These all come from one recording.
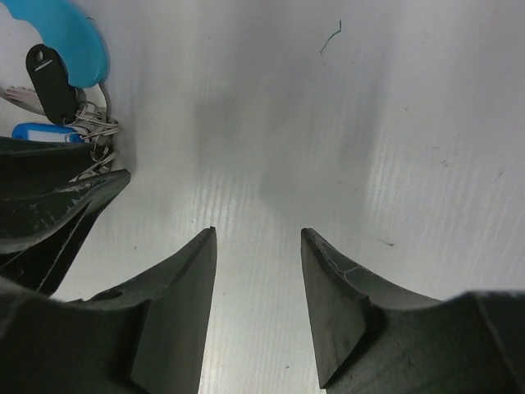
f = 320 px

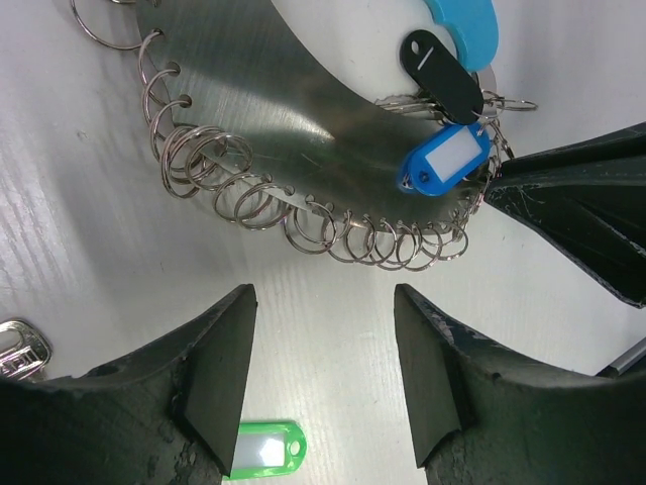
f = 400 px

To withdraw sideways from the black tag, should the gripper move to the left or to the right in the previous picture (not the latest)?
right

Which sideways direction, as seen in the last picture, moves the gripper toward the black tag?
right

